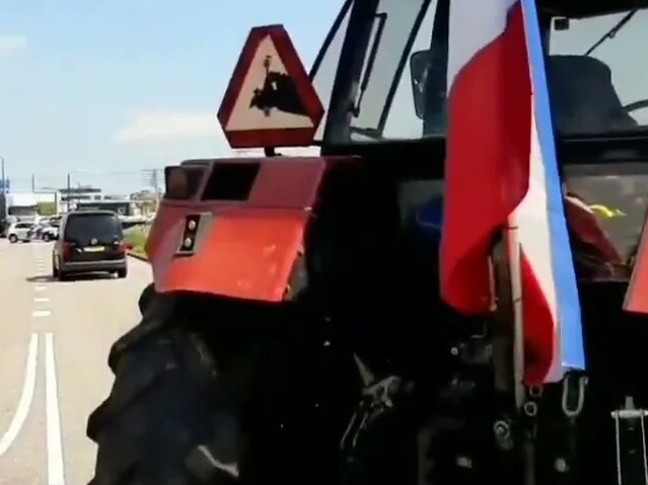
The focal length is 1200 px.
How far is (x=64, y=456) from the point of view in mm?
7662

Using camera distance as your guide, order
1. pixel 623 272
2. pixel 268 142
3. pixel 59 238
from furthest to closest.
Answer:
pixel 59 238, pixel 268 142, pixel 623 272

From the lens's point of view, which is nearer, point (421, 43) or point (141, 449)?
point (141, 449)

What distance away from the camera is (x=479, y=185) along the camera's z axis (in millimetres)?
2385

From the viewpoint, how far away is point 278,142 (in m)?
3.72

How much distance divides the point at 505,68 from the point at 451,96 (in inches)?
5.4

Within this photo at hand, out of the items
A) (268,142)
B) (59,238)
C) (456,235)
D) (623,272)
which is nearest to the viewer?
(456,235)

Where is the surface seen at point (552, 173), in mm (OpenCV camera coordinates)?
(463, -140, 2431)

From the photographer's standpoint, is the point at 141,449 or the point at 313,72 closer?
the point at 141,449

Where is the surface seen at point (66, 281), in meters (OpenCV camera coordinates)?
(-5.80, 0.89, 27.30)

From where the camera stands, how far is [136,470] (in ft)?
10.2

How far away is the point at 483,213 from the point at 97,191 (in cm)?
4436

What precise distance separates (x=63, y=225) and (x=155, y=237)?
25.4m

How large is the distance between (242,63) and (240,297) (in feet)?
2.74

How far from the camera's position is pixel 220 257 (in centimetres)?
317

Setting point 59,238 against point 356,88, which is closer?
point 356,88

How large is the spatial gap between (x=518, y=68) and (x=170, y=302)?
1338 mm

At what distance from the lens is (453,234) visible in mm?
2426

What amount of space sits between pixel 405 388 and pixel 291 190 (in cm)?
61

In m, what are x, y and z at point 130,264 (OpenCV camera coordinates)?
(-5.32, 0.61, 33.21)

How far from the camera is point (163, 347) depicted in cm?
322

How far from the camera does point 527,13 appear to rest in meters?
2.40

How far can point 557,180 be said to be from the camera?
2461 mm
